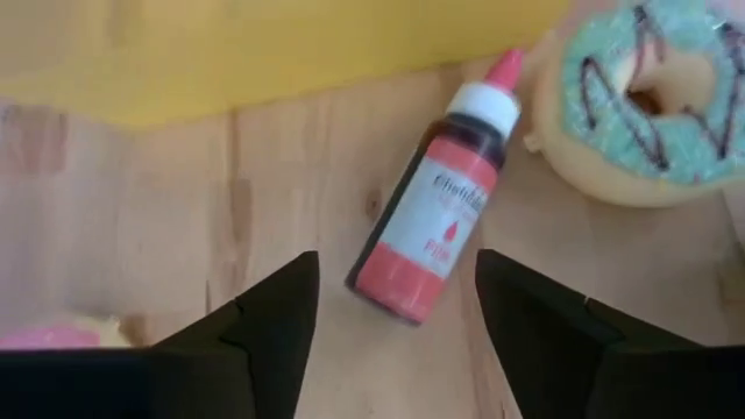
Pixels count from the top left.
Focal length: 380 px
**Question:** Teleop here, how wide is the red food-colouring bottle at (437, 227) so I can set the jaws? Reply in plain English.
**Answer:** Around 3.1 centimetres, I'd say.

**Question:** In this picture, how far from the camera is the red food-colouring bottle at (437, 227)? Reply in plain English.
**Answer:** Maybe 13.2 centimetres.

